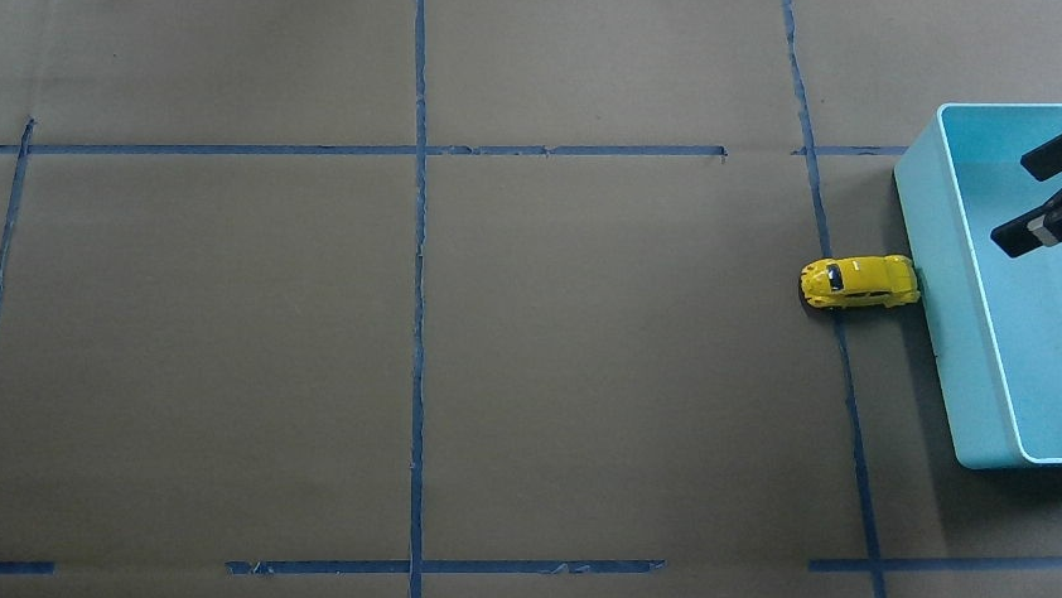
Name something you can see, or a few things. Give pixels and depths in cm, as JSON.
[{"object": "yellow beetle toy car", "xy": [840, 281], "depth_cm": 81.1}]
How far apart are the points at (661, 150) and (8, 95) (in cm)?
67.6
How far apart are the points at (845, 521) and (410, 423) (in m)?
0.39
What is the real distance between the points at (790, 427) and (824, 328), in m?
0.10
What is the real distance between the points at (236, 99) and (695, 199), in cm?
48.1
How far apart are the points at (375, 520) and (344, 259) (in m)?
0.25
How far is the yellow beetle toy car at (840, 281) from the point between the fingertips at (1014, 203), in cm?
22.6
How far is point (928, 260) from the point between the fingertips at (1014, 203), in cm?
23.9
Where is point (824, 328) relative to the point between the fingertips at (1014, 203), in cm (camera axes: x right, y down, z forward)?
-2.3, 10.4, 24.1
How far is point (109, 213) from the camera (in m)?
0.87
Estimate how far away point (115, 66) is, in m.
0.93
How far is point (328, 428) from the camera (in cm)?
79.7
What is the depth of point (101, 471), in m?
0.78
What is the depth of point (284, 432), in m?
0.80
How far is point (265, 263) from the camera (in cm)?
85.5
